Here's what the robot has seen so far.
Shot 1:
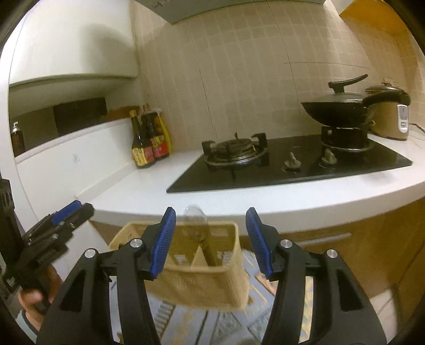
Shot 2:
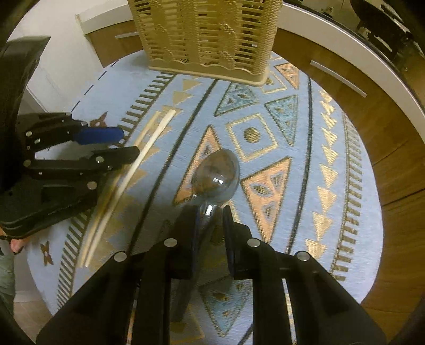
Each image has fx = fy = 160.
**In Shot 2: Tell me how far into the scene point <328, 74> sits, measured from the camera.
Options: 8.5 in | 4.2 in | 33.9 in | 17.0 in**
8.5 in

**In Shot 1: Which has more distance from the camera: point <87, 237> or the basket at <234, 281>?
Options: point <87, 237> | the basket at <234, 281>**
point <87, 237>

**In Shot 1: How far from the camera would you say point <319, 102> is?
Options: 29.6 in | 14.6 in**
14.6 in

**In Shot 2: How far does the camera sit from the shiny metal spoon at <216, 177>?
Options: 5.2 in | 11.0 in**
5.2 in

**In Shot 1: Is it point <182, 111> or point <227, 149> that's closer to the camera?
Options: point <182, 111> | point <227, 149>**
point <227, 149>

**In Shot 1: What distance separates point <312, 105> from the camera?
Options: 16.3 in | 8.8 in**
16.3 in

